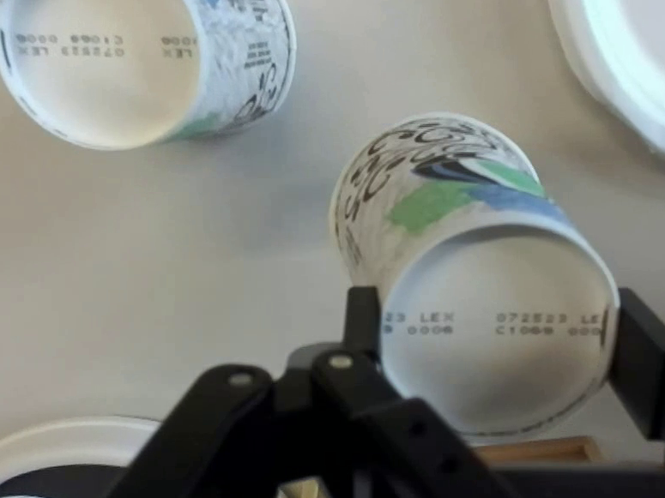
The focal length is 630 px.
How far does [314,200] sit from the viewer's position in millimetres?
313

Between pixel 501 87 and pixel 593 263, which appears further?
pixel 501 87

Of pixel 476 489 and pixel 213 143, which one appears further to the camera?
pixel 213 143

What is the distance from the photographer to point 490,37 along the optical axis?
283mm

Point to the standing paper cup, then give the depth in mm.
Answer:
(144, 44), 185 mm

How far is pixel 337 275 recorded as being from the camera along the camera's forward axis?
32.7 centimetres

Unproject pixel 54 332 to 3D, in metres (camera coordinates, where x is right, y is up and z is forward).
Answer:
(-0.149, -0.045, 0.348)

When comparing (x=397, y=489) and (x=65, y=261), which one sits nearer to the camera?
(x=397, y=489)

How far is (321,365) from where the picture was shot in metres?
0.121

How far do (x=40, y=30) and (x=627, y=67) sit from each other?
0.229m

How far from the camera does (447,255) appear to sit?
150 mm

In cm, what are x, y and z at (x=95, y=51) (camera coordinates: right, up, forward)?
(-6.8, 5.7, 18.7)

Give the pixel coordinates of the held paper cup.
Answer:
[479,280]

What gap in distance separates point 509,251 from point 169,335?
23.9 cm

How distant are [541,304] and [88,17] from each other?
0.148 meters

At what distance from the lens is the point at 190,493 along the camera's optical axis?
0.089 metres

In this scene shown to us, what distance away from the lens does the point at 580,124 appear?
293 mm

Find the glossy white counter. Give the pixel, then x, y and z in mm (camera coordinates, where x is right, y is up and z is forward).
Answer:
(33, 289), at (-157, -21, 341)

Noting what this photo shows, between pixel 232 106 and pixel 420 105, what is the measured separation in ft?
0.345

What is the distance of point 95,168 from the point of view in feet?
1.038
